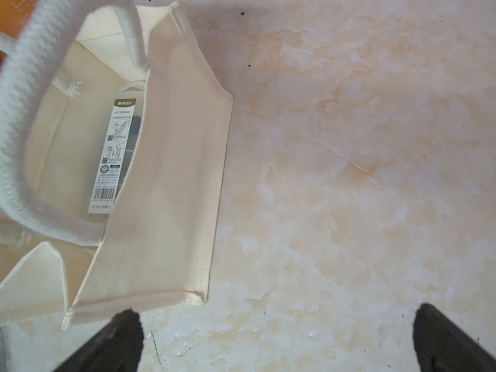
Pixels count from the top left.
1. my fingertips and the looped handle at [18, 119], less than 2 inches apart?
no
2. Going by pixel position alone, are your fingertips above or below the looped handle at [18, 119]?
below
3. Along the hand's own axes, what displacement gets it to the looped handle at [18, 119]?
3.3 inches to the left, 2.4 inches up and 0.9 inches forward
